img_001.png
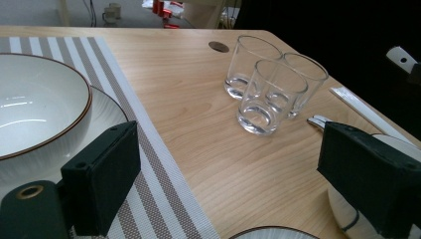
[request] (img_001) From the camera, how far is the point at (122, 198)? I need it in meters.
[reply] 0.082
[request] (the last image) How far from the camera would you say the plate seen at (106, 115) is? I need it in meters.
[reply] 0.236
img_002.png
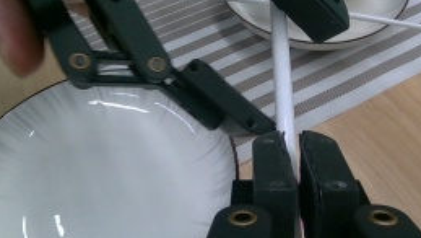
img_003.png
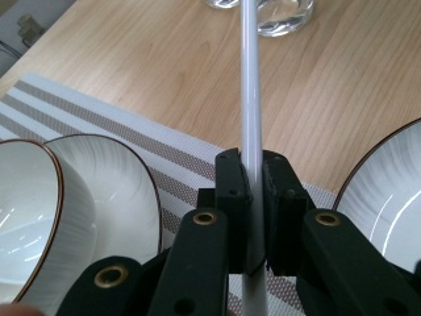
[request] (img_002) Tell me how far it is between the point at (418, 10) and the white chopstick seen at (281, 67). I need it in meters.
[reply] 0.298
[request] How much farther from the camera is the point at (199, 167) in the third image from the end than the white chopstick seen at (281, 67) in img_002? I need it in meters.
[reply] 0.122
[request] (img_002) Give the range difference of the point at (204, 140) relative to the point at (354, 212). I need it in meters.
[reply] 0.183
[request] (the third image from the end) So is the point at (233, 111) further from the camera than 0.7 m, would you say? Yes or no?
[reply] no
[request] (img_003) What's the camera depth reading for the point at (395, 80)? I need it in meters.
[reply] 0.200
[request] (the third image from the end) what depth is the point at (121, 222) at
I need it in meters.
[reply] 0.183
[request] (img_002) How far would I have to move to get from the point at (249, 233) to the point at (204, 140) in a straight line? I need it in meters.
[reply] 0.188
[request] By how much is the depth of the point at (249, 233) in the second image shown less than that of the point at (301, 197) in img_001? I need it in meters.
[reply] 0.189
